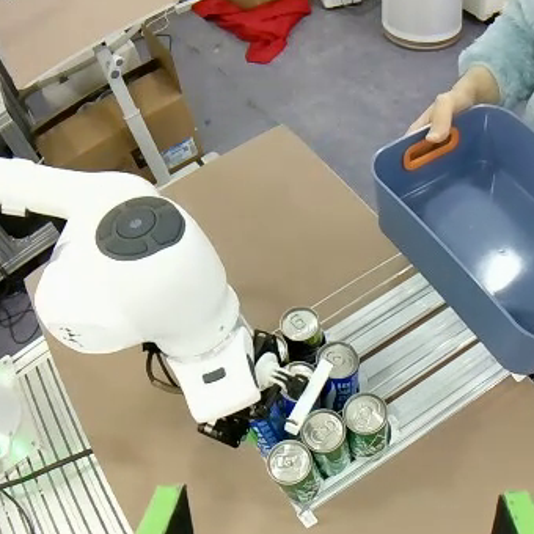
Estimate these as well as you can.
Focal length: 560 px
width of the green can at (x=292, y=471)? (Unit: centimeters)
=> 4.8
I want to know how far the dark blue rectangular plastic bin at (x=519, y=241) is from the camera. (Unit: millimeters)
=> 625
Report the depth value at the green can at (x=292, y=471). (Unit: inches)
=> 24.5
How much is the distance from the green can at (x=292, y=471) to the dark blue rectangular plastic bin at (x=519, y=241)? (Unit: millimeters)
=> 371
